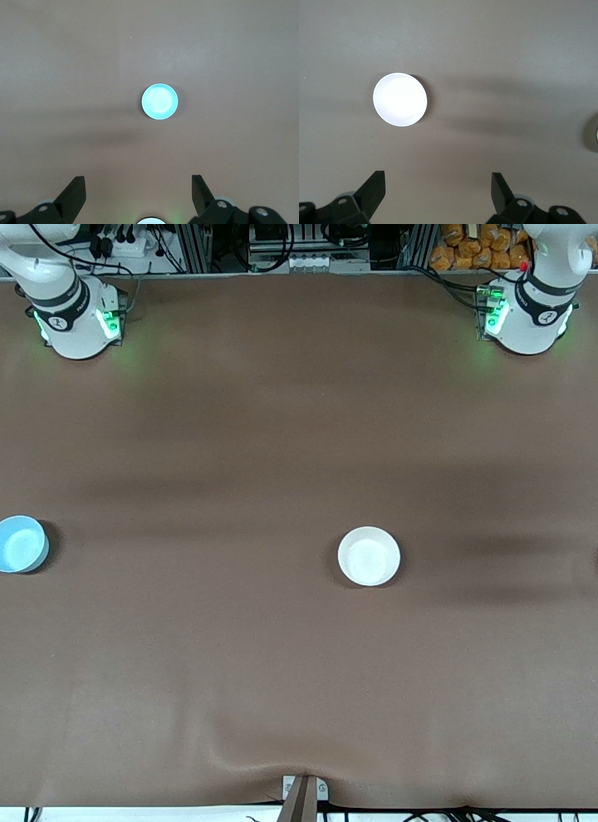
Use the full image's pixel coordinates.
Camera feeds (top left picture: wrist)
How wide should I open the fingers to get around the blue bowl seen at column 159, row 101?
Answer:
12.5cm.
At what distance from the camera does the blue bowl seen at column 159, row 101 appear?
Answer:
62.9cm.
